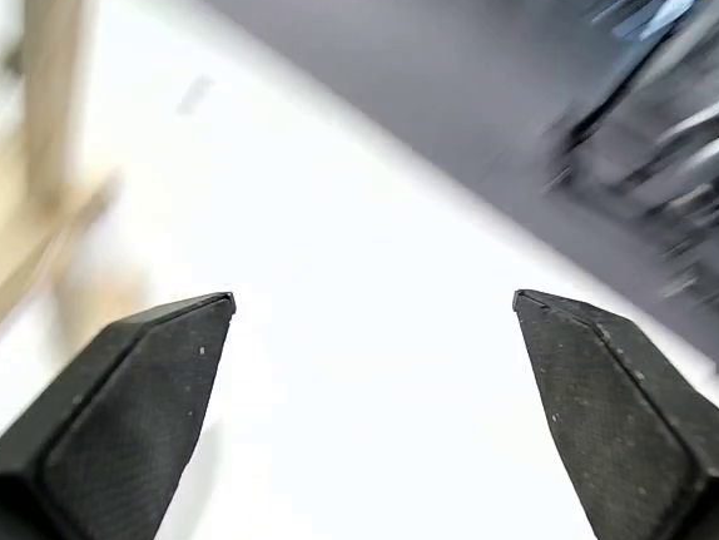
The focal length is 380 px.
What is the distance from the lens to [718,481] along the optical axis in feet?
0.174

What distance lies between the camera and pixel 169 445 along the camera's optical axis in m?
0.075

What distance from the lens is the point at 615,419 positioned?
62mm

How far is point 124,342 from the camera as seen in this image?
6.4 centimetres

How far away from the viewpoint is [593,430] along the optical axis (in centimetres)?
6.8

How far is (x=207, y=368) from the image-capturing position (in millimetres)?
91

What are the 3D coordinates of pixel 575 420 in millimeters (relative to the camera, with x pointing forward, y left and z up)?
(73, -42, -30)

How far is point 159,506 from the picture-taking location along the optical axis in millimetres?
70

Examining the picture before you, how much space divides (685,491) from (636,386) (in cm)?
1.7

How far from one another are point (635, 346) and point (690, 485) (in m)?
0.022

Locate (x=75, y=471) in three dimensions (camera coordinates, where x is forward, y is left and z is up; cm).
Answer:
(5.5, 4.1, -2.9)

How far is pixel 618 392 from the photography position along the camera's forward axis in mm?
61

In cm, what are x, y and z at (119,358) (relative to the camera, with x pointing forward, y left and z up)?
(6.2, 3.9, -1.4)

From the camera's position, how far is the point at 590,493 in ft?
0.223
